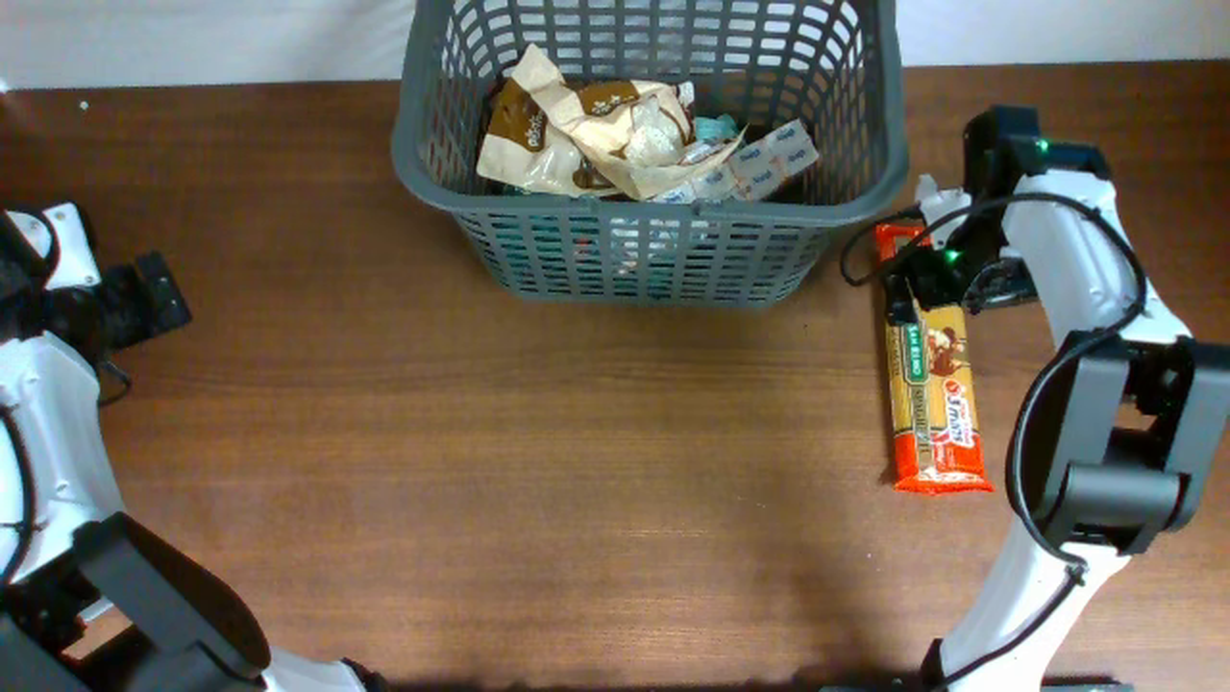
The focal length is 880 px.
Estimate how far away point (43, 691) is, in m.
0.42
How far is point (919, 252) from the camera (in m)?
0.83
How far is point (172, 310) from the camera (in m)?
0.76
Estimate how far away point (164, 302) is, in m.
0.75
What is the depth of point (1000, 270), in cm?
77.4
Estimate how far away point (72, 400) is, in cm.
52.4
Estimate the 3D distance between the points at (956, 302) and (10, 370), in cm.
73.7
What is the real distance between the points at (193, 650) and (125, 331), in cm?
37.7
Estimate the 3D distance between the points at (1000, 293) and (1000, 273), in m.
0.04
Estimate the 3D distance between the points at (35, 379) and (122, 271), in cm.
23.5
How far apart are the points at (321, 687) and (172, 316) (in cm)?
34.5
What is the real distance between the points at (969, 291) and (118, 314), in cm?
74.0
